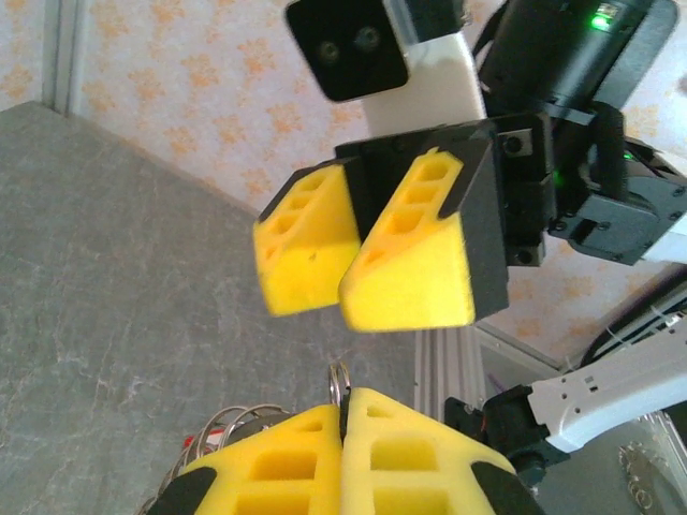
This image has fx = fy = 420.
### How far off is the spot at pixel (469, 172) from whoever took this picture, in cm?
about 12.5 cm

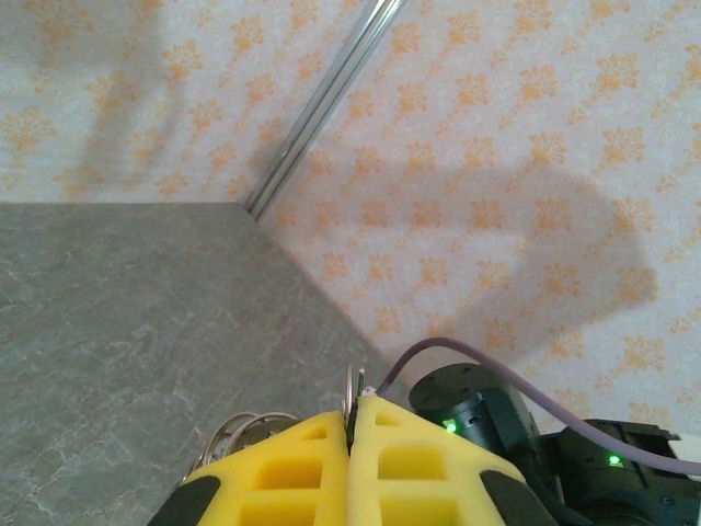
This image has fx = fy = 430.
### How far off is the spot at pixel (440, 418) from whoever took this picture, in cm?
about 27.1 cm

